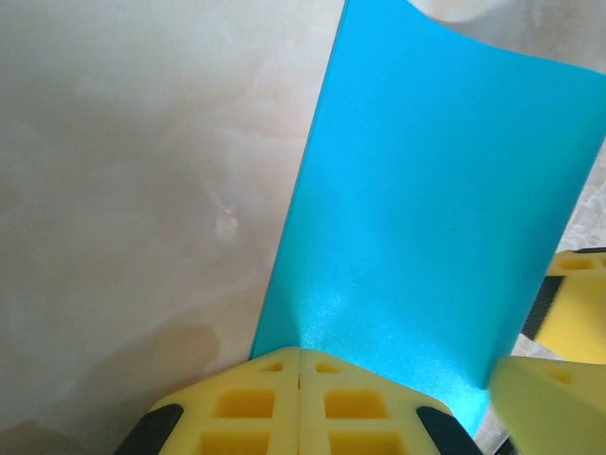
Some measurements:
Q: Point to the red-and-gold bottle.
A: I can't answer that: there isn't a red-and-gold bottle in the photo.
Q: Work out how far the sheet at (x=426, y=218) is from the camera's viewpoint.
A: Estimated at 0.10m.
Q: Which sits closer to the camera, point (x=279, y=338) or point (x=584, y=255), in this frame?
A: Point (x=279, y=338) is nearer.
